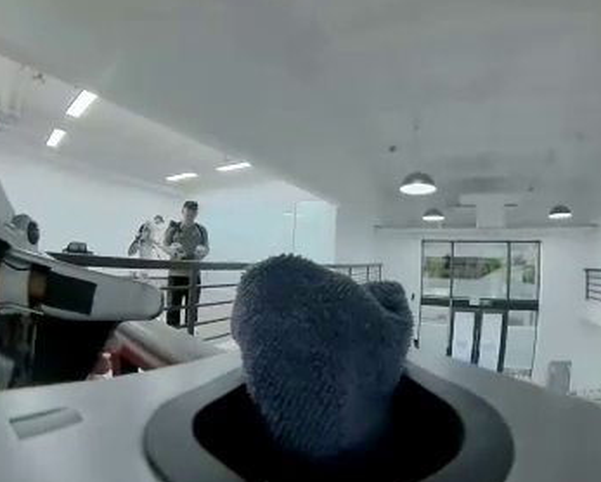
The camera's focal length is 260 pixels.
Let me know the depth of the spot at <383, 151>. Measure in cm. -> Its depth is about 446.9 cm.
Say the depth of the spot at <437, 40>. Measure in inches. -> Roughly 77.5 in from the viewpoint.
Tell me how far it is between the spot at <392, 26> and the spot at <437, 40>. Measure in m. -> roughly 0.488 m
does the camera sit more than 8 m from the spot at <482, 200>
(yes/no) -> No
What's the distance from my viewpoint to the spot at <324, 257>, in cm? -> 485.2 cm from the camera.
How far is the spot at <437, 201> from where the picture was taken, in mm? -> 5831 mm from the camera.
